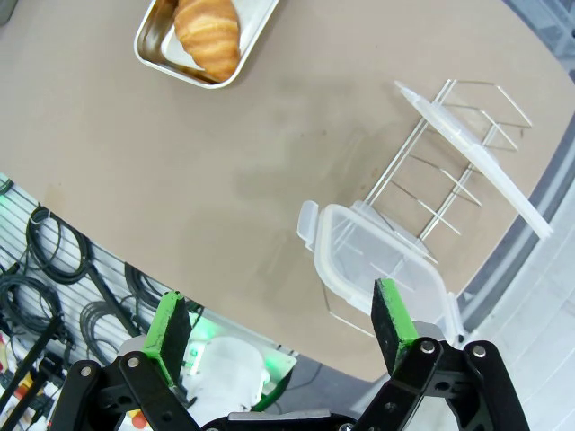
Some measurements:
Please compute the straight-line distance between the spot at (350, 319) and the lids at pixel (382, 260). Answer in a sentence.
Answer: The distance of the spot at (350, 319) from the lids at pixel (382, 260) is about 105 mm.
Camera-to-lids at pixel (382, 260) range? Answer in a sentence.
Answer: From the viewpoint of this photo, the lids at pixel (382, 260) are 411 mm away.
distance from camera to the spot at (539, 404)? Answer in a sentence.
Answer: Along the camera's viewing axis, the spot at (539, 404) is 841 mm out.
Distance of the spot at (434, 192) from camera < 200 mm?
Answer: no
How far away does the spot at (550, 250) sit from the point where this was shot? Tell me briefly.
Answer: The spot at (550, 250) sits 1185 mm from the camera.
